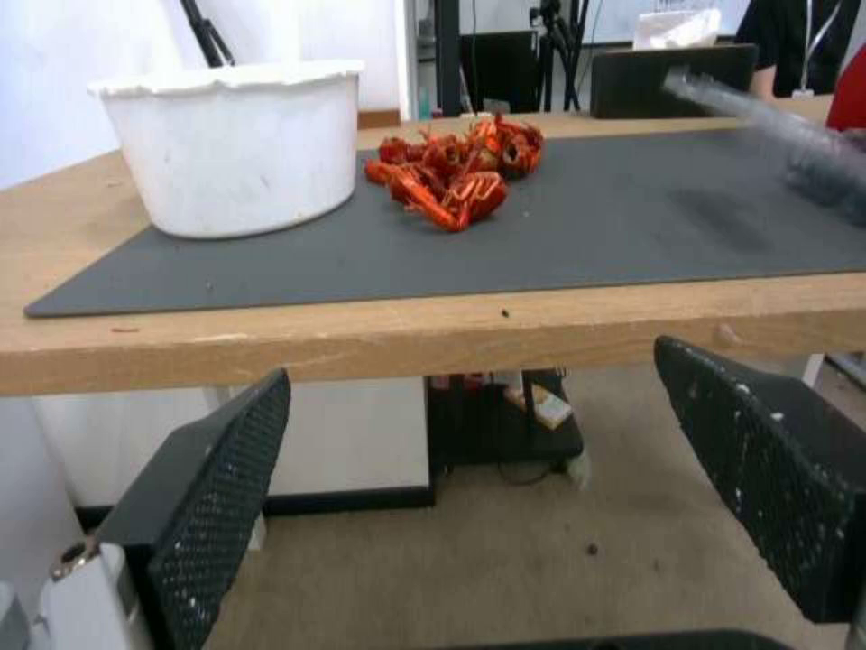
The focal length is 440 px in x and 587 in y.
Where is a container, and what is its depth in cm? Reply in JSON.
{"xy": [242, 150], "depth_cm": 32.0}
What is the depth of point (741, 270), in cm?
26.2
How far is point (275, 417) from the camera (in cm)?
10.6
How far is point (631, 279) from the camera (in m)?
0.259
